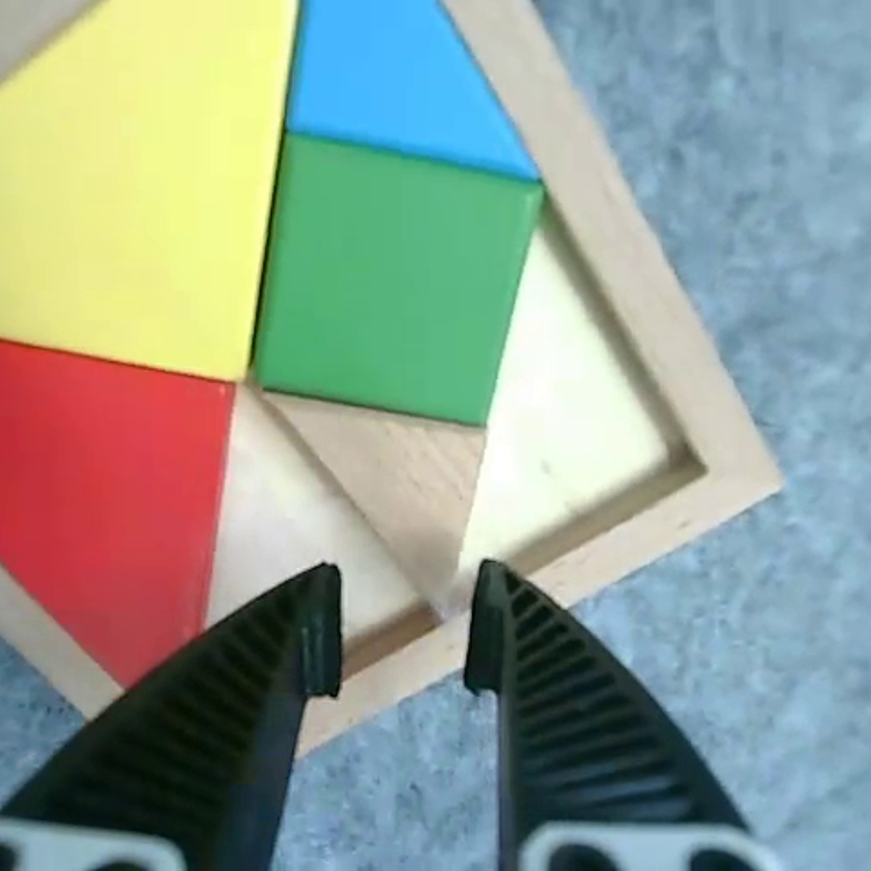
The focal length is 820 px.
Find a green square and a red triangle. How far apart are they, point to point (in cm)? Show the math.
Green square: at (398, 253), depth ≈ 11.6 cm
Red triangle: at (78, 463), depth ≈ 12.7 cm
Gap in the image plane ≈ 5.8 cm
Depth gap = 12.7 - 11.6 = 1.1 cm
Straight-line distance = sqrt(gap in the image plane^2 + depth gap^2) = sqrt(5.8^2 + 1.1^2) = 5.9 cm
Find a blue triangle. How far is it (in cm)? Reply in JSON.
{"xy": [385, 77], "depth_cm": 10.8}
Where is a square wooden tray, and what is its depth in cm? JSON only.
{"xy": [623, 449], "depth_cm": 13.5}
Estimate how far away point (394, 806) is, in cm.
16.4
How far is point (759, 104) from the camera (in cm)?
11.7
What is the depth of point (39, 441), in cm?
12.6
